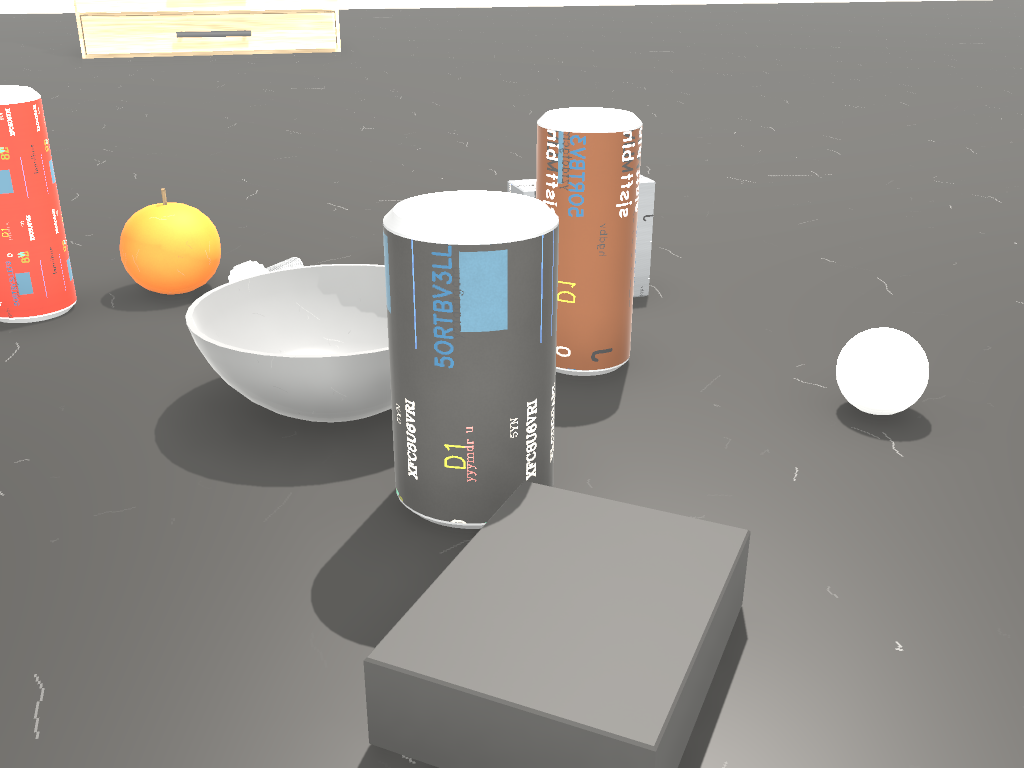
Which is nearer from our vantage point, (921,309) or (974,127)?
(921,309)

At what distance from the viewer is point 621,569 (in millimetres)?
320

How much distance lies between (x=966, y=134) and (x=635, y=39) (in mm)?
1329

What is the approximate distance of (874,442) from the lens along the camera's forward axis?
0.471 meters

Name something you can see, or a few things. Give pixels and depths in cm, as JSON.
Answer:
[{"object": "box", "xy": [561, 639], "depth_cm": 28.8}]

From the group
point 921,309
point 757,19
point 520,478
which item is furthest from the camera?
point 757,19

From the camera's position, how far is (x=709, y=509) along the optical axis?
16.34 inches

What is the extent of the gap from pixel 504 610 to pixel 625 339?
0.874ft

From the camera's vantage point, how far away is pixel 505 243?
1.157ft

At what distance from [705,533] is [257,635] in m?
0.154

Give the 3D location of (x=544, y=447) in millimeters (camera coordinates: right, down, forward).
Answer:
(13, 25, 400)

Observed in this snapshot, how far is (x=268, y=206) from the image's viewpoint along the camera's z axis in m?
0.886

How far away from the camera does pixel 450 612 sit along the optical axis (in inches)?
11.77

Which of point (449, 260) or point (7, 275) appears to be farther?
point (7, 275)

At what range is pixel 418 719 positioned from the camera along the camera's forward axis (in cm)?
28.0

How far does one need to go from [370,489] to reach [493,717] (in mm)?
176

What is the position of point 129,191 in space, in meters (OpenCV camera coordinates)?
(-0.355, -0.179, 0.938)

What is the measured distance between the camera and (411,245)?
35.7 cm
